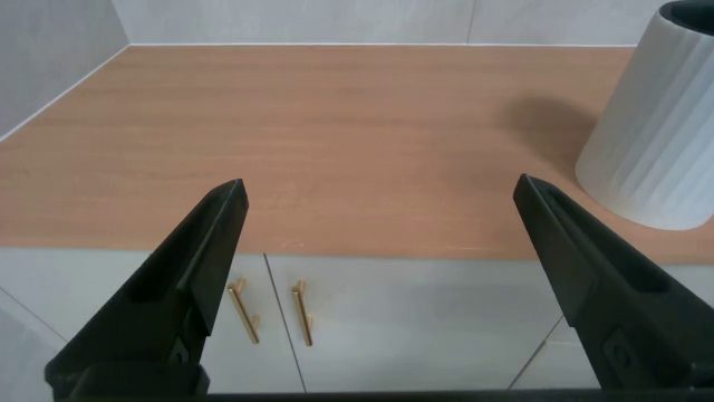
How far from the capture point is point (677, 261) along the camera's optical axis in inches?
14.94

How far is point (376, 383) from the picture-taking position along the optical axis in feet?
2.38

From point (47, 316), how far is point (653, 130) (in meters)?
0.81

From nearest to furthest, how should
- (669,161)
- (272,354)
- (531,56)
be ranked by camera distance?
(669,161) < (272,354) < (531,56)

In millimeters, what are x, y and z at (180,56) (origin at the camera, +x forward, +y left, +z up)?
(793, 386, 327)

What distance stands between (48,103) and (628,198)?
905mm

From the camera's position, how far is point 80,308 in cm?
50.5

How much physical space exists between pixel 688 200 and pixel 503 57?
517mm

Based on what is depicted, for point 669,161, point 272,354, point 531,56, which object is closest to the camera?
point 669,161

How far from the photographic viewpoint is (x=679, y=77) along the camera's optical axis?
32.0cm

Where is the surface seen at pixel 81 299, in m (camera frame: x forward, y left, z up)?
(0.484, 0.369, -0.128)

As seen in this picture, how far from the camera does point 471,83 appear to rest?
2.239 ft

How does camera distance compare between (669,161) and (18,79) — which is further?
(18,79)

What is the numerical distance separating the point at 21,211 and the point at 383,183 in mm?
446

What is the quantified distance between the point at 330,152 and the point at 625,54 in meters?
0.73

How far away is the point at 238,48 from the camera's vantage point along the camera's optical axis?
2.705 feet

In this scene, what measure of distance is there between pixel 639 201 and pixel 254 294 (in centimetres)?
45.8

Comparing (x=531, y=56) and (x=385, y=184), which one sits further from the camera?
(x=531, y=56)

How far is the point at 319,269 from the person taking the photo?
411 mm

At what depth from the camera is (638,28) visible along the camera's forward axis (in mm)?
789

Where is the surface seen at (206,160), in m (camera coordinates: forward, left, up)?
(0.505, 0.207, 0.062)

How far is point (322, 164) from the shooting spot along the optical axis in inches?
19.47

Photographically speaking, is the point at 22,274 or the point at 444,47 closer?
the point at 22,274
